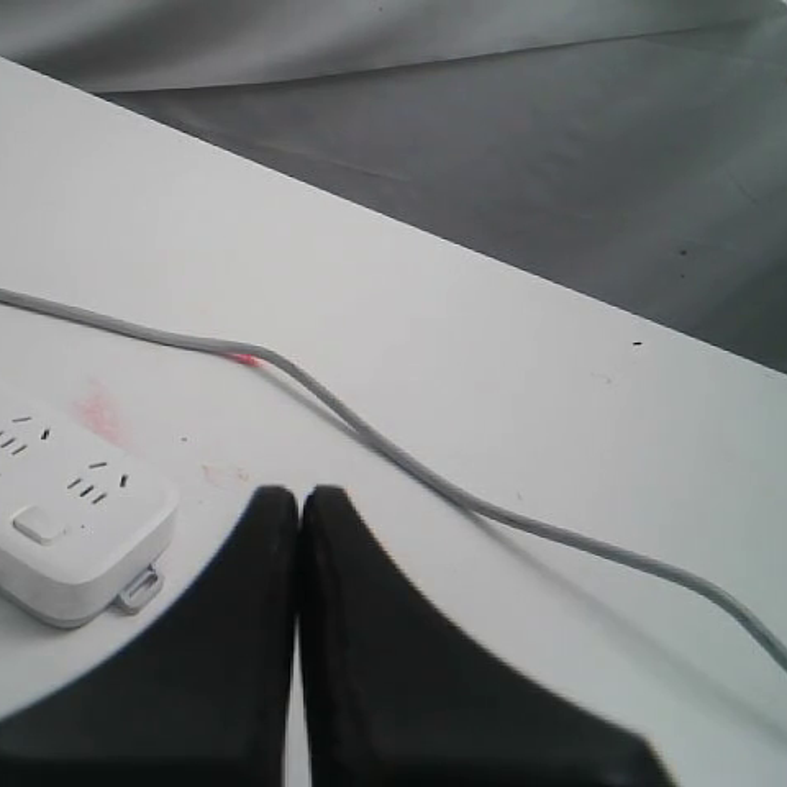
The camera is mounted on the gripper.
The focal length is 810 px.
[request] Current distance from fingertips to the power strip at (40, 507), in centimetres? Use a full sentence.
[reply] The gap from the gripper tips to the power strip at (40, 507) is around 21.0 centimetres.
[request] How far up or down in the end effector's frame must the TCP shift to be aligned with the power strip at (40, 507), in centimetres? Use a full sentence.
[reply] The up/down offset of the power strip at (40, 507) from the tool axis, in the tool frame, is 8.5 centimetres down.
